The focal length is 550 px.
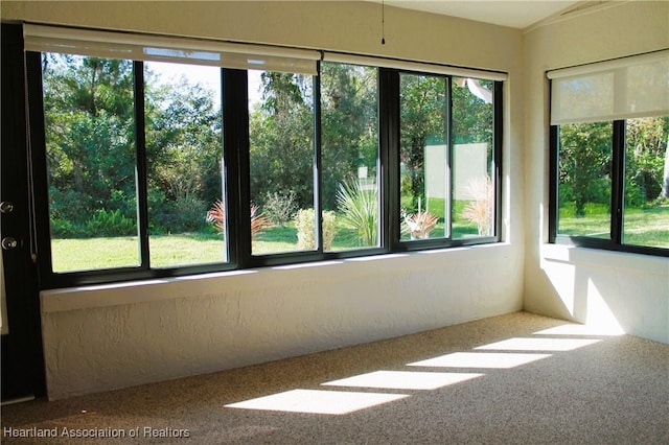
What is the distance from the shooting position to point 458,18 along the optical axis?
465 cm

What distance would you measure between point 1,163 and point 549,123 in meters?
4.22

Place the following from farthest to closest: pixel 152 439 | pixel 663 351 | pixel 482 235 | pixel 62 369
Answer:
pixel 482 235 → pixel 663 351 → pixel 62 369 → pixel 152 439

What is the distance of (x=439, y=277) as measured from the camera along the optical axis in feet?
15.4

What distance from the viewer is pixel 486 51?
4844 mm

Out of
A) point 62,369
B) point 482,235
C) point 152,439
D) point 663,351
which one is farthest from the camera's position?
point 482,235

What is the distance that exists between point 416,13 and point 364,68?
2.12 feet

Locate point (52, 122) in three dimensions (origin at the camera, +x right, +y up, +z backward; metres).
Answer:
(-1.66, 0.59, -3.27)

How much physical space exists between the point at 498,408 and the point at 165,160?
8.31ft

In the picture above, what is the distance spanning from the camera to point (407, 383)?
3.46m

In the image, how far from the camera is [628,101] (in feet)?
14.0

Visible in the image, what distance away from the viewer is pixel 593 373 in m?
3.59

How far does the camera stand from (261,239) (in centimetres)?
397

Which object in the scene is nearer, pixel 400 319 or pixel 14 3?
pixel 14 3

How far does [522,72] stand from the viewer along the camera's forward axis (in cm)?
507

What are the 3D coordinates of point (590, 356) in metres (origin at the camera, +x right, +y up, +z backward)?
(1.81, -0.95, -3.92)

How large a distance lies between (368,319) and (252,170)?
1.47 meters

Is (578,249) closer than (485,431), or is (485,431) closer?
(485,431)

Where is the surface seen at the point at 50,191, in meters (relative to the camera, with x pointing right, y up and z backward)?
(-1.69, 0.18, -3.29)

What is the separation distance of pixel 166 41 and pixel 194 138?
2.06 feet

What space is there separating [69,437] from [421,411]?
6.06 ft

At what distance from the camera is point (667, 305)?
4.15 m
